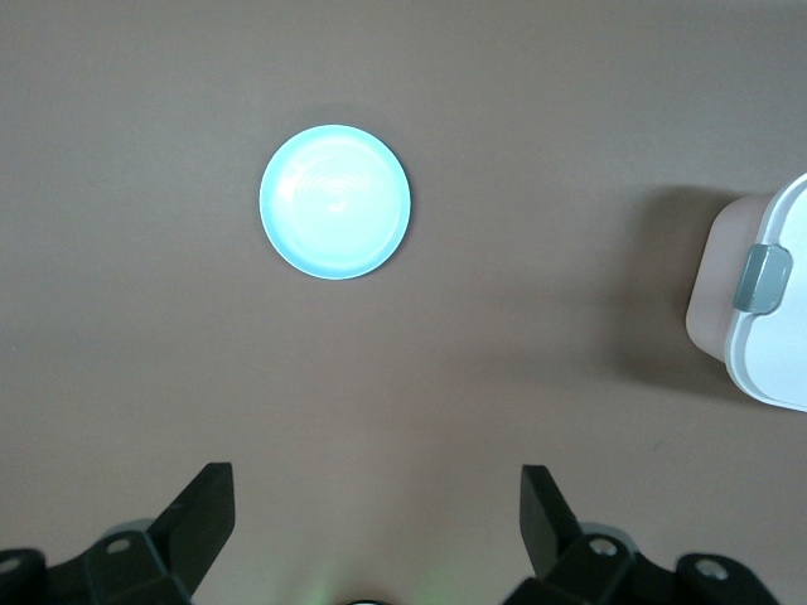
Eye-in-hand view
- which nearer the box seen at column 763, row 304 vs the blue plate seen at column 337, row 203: box
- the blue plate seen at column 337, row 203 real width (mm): 189
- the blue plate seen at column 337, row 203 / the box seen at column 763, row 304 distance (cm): 46.9
